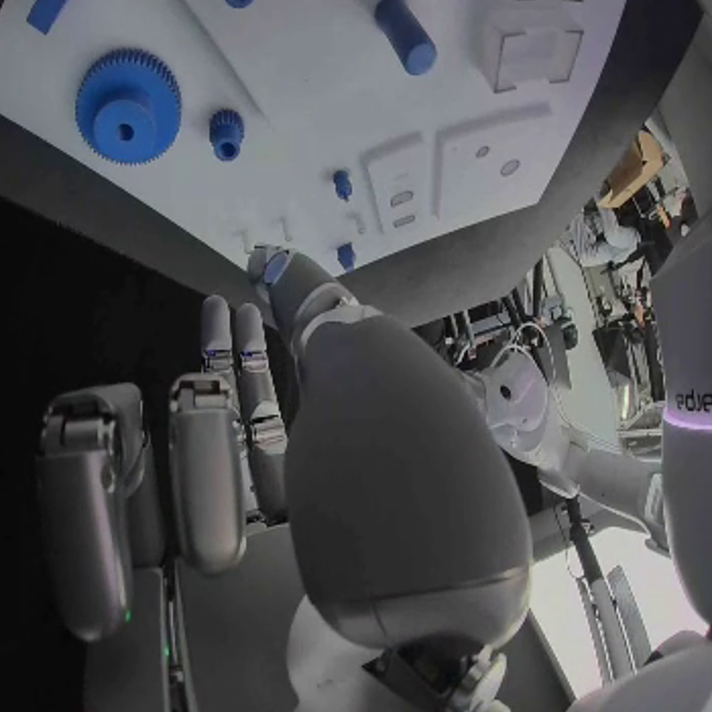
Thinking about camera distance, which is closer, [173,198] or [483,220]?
[173,198]

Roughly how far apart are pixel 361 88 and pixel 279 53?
0.175 feet

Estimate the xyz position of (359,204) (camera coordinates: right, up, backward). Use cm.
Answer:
(0.5, 11.6, -24.9)

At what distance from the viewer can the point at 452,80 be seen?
14.9 cm

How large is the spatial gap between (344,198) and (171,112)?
14.0 centimetres

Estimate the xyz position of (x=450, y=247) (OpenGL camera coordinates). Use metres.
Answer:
(0.147, 0.132, -0.398)

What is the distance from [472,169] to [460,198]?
0.042 m

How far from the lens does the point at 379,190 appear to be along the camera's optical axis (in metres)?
0.230

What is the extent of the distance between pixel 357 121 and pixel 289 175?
0.062 m

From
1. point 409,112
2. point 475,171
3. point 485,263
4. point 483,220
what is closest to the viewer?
point 409,112

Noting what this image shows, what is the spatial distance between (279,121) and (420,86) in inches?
3.76

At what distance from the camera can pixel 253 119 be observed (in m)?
0.137

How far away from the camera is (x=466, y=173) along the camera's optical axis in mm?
235

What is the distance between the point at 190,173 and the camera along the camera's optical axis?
15.2 cm

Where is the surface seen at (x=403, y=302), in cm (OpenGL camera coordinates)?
(10.0, 8.9, -56.5)

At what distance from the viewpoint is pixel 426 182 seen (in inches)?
9.37

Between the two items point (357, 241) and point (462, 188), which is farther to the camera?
point (357, 241)

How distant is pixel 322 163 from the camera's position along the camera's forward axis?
191mm

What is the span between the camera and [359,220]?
27.2cm

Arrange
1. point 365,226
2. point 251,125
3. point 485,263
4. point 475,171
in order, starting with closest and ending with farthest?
point 251,125 < point 475,171 < point 365,226 < point 485,263

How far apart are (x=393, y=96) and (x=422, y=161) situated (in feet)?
0.216

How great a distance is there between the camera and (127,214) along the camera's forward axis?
15.6 cm
